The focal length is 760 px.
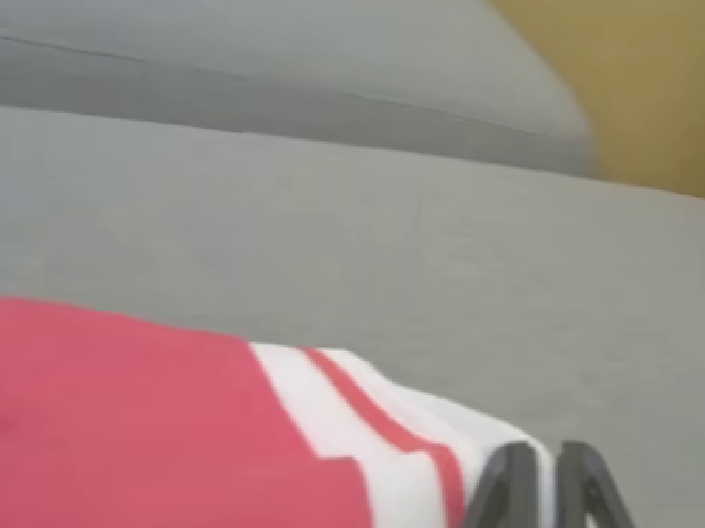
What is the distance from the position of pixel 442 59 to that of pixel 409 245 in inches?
13.23

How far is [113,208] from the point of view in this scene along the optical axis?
264 mm

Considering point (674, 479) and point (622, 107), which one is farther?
point (622, 107)

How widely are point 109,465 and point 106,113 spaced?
1.087 feet

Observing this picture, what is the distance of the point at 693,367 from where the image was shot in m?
0.296

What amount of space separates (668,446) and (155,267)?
17.3cm

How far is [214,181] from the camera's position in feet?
0.987

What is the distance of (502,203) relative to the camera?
374 mm

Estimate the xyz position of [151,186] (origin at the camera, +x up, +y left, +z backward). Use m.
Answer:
(0.024, 0.065, -0.285)

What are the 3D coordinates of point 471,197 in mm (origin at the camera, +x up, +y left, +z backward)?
(32, -56, -367)

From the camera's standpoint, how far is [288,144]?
35.0 cm

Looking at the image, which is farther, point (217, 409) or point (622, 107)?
point (622, 107)

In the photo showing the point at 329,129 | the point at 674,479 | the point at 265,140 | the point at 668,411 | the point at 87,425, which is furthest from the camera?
the point at 329,129

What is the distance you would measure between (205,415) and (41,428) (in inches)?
1.28

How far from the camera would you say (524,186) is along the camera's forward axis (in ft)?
1.333

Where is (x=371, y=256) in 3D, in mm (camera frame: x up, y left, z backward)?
(3, -7, -284)

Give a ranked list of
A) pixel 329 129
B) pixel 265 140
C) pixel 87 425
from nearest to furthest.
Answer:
pixel 87 425 → pixel 265 140 → pixel 329 129

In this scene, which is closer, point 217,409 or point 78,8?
point 217,409

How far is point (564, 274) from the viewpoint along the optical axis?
326 millimetres

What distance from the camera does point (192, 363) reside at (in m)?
0.197

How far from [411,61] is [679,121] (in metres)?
0.264

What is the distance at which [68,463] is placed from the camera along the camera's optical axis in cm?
16.6

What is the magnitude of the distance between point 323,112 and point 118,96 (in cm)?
12.1
